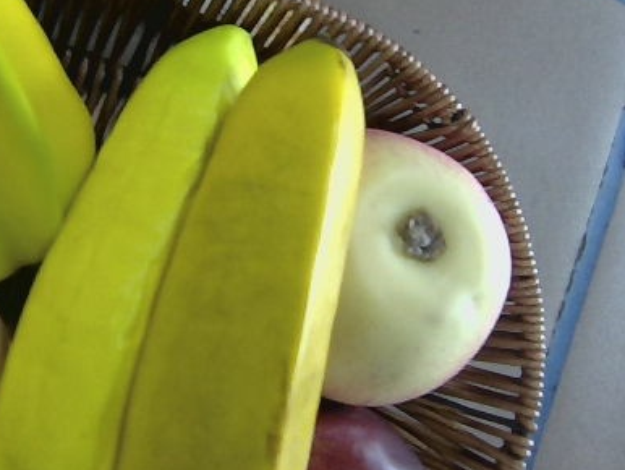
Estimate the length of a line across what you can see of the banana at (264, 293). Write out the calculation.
True size: about 3.3 cm
Edges: (166, 275), (335, 306)
Size in the image = sqrt((335 - 166)^2 + (306 - 275)^2) = 172 px
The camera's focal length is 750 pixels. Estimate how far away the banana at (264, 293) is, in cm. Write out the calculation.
Distance = focal length * true size / size in the image = 750 * 3.3 / 172 = 14.4 cm
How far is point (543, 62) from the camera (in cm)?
30.9
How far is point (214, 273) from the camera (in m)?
0.143
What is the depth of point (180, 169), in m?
0.161
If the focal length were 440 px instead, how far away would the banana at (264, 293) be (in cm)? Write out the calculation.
Distance = focal length * true size / size in the image = 440 * 3.3 / 172 = 8.4 cm
